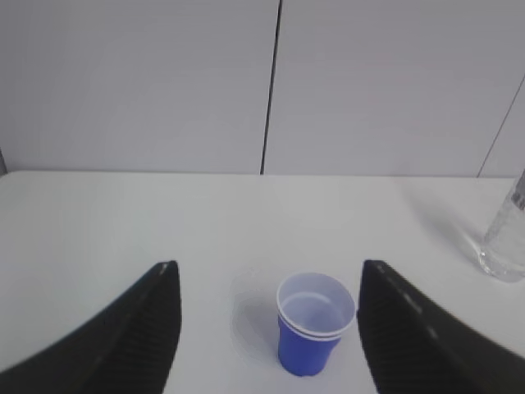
Tip to tip, the cup measures about 3.7 inches.
A gripper closing on the cup needs an opening of about 2.5 inches.
